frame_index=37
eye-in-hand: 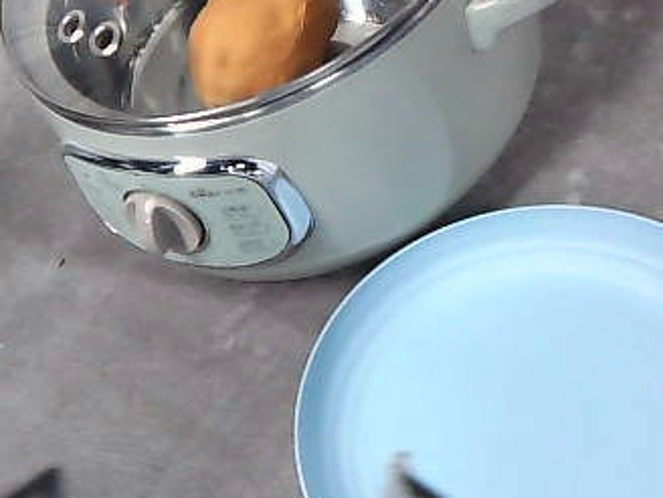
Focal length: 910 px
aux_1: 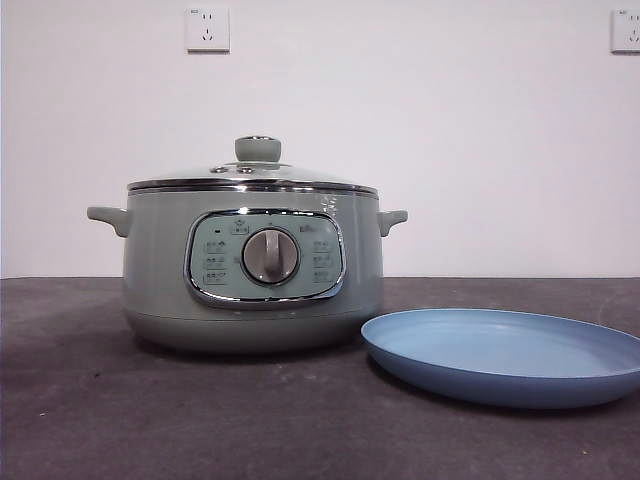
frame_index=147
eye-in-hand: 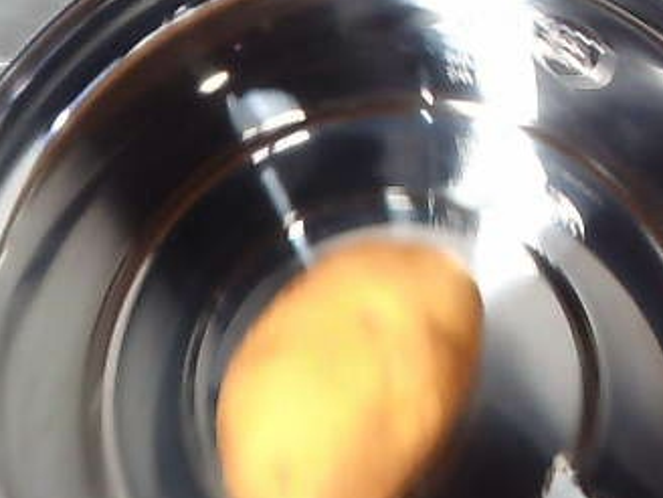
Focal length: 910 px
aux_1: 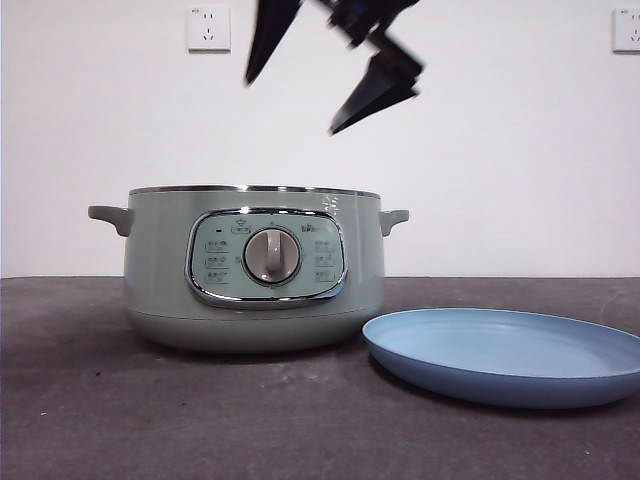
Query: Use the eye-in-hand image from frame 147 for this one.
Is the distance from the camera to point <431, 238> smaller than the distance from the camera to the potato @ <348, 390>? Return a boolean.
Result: false
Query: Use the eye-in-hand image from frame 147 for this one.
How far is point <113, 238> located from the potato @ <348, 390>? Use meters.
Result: 0.092 meters
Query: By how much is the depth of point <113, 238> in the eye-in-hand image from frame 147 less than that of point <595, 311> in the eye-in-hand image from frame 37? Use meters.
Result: 0.138 meters
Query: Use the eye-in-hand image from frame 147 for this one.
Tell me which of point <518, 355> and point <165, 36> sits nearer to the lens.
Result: point <165, 36>
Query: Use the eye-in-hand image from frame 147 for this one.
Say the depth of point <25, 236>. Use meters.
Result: 0.249 meters
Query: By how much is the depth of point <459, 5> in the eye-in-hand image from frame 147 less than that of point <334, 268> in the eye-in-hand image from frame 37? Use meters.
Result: 0.184 meters
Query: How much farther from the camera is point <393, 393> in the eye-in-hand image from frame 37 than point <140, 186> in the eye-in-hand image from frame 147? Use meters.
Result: 0.140 meters
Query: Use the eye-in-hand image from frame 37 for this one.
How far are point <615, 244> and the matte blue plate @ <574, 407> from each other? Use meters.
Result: 0.077 meters
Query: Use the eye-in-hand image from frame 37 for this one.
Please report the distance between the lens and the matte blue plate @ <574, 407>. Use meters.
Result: 0.393 meters
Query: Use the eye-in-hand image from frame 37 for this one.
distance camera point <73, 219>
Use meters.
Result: 0.535 meters
